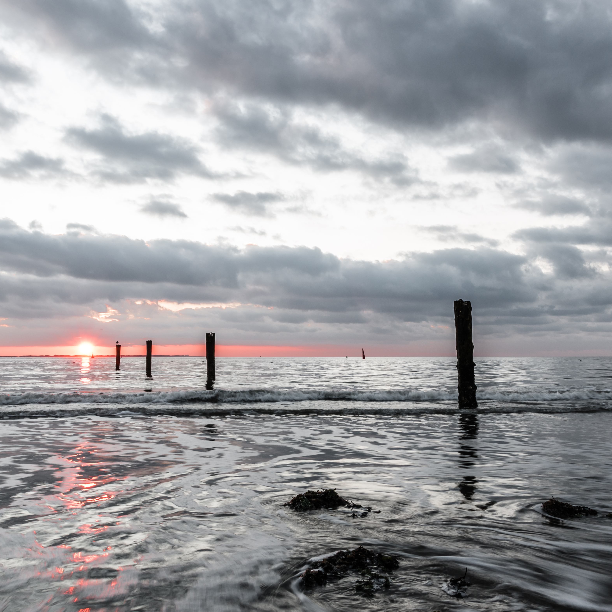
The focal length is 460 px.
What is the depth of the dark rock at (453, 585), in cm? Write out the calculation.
Edge pixels: (440, 587), (467, 571)
Actual size ~ 22.4 cm
Apparent size = sqrt((467 - 440)**2 + (587 - 571)**2) = 31 px
Depth = focal length * actual size / apparent size = 460 * 22.4 / 31 = 332.4 cm
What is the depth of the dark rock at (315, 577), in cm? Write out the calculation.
Edge pixels: (300, 580), (326, 580)
Actual size ~ 19.9 cm
Apparent size = 326 - 300 = 26 px
Depth = focal length * actual size / apparent size = 460 * 19.9 / 26 = 352.1 cm
